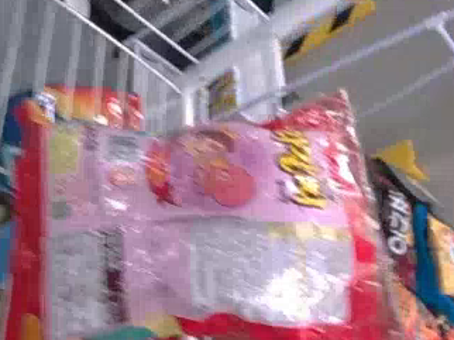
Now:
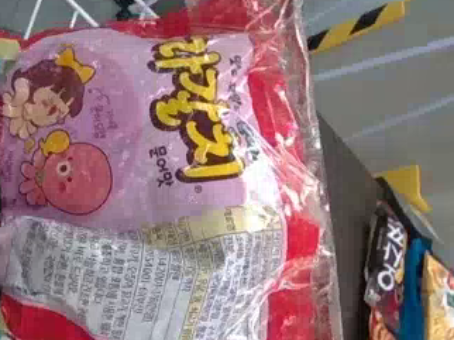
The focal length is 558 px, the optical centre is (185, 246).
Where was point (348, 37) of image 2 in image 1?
[327, 36]
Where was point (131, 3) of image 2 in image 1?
[124, 39]
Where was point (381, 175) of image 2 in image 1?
[378, 155]
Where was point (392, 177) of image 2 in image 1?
[388, 154]
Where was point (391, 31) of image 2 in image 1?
[363, 27]
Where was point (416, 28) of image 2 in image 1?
[387, 20]
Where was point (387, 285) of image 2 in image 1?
[398, 249]
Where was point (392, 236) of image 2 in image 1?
[396, 205]
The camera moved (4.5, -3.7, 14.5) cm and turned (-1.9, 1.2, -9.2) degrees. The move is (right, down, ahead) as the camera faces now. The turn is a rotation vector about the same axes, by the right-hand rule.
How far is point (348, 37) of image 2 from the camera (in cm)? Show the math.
Same point in image 1: (327, 36)
Lens distortion: small
Without the rotation = (327, 36) rotated by (1.9, -1.2, 9.2) degrees = (350, 41)
Shift in y = 41 - 37 = 4 px, too small to triangulate
Depth ≈ 175.6 cm
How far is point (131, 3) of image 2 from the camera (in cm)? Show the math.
Same point in image 1: (124, 39)
Lens distortion: small
Without the rotation = (124, 39) rotated by (1.9, -1.2, 9.2) degrees = (147, 9)
Shift in x = 147 - 131 = 16 px
Pixels from centre = 147 - 185 = -38 px
Depth = (focal length * move right - pixels from centre * move ahead) / shift = (558 * 4.5 - (-38) * 14.5) / 16 = (2511 - (-551)) / 16 = 3062 / 16 = 191.4 cm
